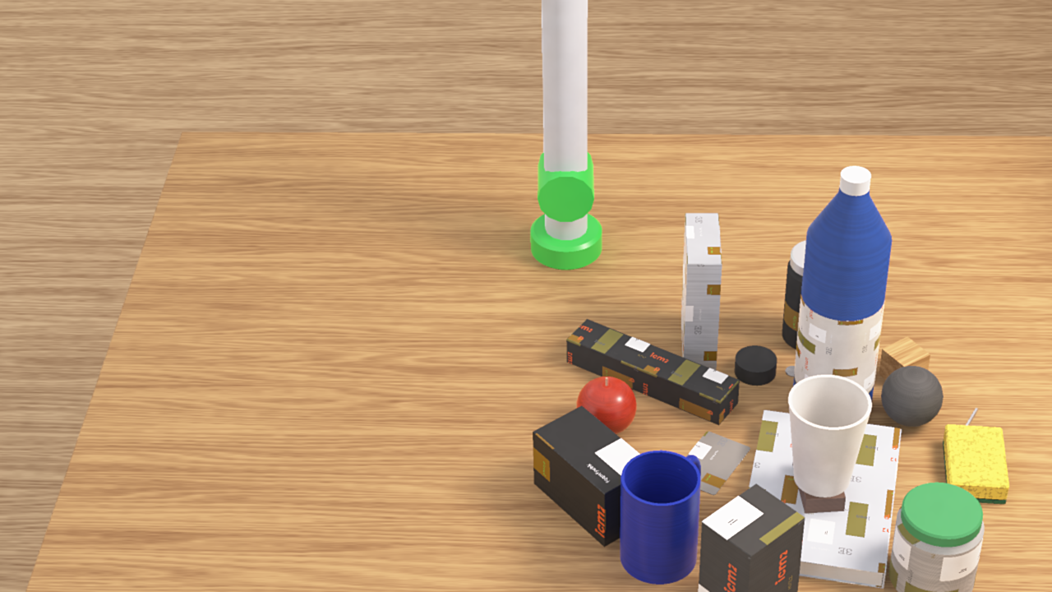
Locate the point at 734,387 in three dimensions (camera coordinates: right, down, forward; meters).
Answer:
(0.230, 0.101, 2.055)

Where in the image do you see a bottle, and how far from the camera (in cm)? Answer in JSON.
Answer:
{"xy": [844, 286], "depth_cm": 192.1}

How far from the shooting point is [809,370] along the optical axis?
2.011 meters

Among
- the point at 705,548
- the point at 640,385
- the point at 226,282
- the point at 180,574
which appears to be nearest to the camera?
the point at 705,548

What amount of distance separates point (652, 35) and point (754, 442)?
2.267 m

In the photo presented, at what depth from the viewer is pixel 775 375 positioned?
2.117 meters

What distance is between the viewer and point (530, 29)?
4208 mm

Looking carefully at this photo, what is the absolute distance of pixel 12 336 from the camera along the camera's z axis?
338.4cm

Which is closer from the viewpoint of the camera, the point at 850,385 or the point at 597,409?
the point at 850,385

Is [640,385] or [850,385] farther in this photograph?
[640,385]

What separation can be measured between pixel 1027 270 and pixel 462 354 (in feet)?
2.294

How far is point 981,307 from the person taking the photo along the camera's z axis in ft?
7.246

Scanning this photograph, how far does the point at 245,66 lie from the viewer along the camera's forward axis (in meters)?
4.109

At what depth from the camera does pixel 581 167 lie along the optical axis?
87.24 inches

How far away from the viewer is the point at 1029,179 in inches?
94.96

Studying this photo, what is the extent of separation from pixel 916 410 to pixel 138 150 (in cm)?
225.7

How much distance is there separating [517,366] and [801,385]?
38.7 cm

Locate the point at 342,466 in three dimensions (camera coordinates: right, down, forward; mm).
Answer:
(-199, 185, 2017)

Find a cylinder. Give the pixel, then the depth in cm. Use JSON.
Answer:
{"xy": [755, 365], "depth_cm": 210.3}
